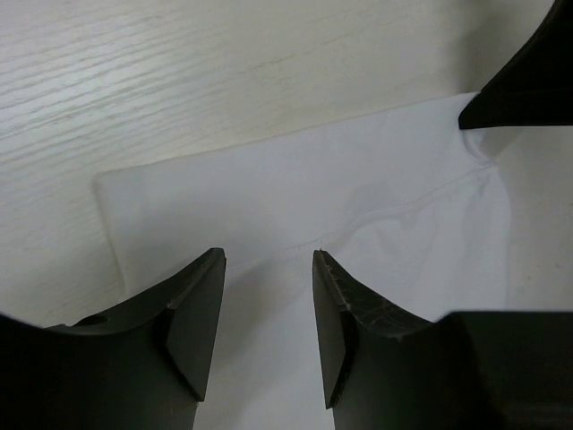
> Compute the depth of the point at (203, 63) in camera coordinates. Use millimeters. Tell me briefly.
The point at (203, 63) has a depth from the camera of 192 millimeters.
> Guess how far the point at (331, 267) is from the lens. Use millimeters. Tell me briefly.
Measured from the camera, the point at (331, 267) is 119 millimeters away.
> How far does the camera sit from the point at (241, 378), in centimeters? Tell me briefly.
The point at (241, 378) is at a depth of 21.9 centimeters.
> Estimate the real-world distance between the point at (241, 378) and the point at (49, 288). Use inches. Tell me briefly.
A string stretched from the point at (241, 378) to the point at (49, 288) would measure 4.8 inches.
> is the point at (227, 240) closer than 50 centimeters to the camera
yes
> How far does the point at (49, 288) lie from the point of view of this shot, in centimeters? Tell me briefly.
The point at (49, 288) has a depth from the camera of 16.9 centimeters.
